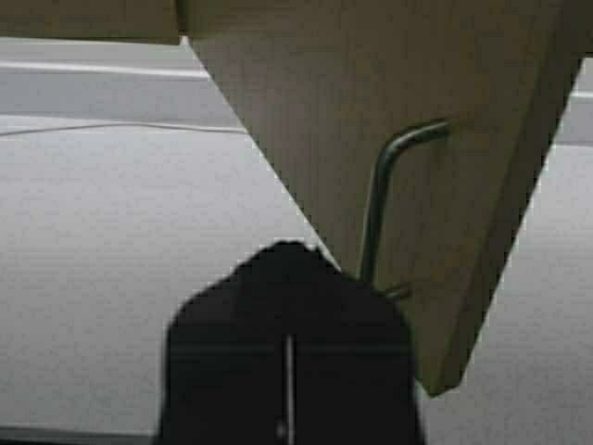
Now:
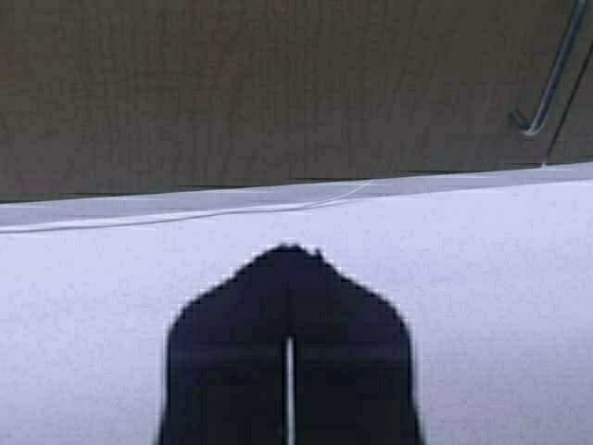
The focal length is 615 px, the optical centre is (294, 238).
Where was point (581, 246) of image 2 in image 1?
out of view
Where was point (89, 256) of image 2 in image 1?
[245, 157]
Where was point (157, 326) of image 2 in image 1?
[293, 211]
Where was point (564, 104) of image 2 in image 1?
out of view
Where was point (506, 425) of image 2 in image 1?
[566, 321]
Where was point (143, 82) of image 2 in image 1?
out of view
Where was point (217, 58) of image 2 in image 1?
out of view
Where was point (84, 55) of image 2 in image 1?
out of view
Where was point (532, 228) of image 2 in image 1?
out of view
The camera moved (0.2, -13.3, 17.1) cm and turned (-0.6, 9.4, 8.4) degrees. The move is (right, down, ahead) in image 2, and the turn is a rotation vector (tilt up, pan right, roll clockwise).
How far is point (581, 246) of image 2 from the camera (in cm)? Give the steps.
Same point in image 1: out of view, so can't triangulate
Estimated depth ≈ 78.8 cm
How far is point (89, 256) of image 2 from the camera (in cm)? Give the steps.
Same point in image 1: (245, 157)
Lens distortion: small
Corrected for the turn = (245, 157) rotated by (0.6, -9.4, -8.4) degrees = (129, 164)
Parallax in y = 164 − 256 = -92 px
Pixels from centre = 164 − 238 = -74 px
Depth = (focal length × move down − pixels from centre × move ahead) / parallax = (615 × (-13.3) − (-74) × 17.1) / (-92) = (-8179.5 − (-1265.4)) / (-92) = -6914.1 / (-92) = 75.2 cm
